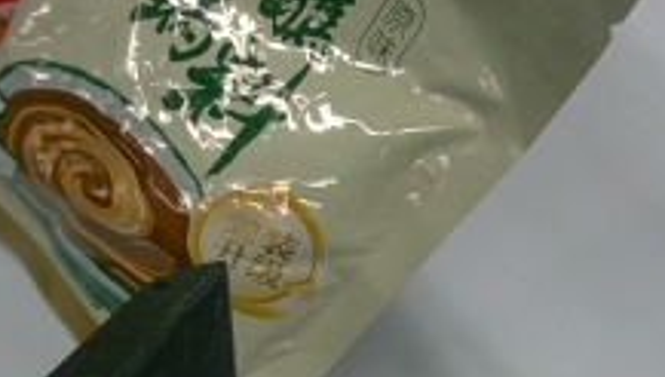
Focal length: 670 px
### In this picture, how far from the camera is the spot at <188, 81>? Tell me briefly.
Roughly 0.146 m.

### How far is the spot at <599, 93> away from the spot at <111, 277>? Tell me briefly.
Roughly 0.163 m.

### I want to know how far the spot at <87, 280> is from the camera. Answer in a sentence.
I'd estimate 0.164 m.

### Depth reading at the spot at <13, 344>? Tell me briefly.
0.178 m from the camera.

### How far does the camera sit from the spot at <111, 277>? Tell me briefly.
Somewhere near 0.159 m.

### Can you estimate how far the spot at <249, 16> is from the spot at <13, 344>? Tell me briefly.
~0.105 m

